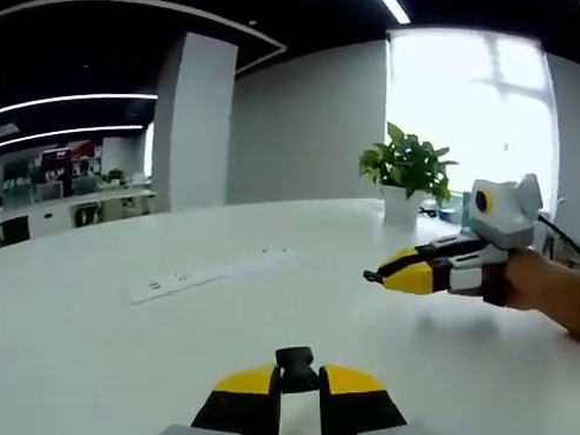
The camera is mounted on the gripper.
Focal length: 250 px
When the spot at pixel column 423, row 118 and the spot at pixel column 471, row 108 are compared by camera distance, the farther is the spot at pixel column 423, row 118.
The camera is separated from the spot at pixel column 102, row 170 by 4.3 metres.
The estimated depth of the spot at pixel column 323, row 113 from the camera is 2.4 metres.
